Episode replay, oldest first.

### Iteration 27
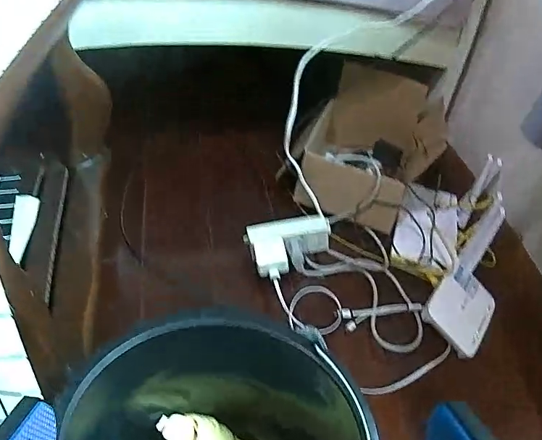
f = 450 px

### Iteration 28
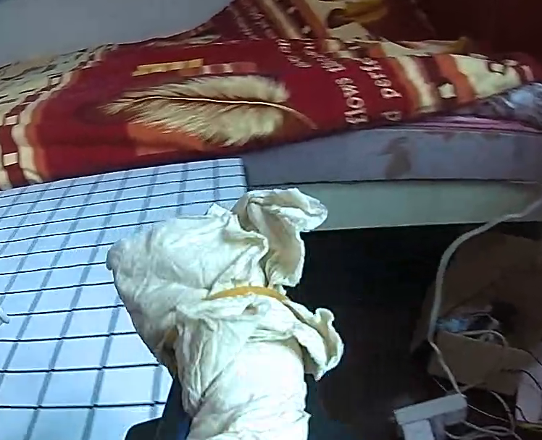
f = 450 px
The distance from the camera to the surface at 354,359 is 35 inches.
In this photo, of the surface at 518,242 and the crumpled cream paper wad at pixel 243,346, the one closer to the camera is the crumpled cream paper wad at pixel 243,346.
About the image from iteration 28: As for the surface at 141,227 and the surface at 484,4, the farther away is the surface at 484,4.
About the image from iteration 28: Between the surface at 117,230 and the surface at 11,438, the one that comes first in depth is the surface at 11,438.
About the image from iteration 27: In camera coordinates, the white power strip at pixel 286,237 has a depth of 28 inches.
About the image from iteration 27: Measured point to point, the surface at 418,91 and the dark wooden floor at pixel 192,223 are 22 inches apart.
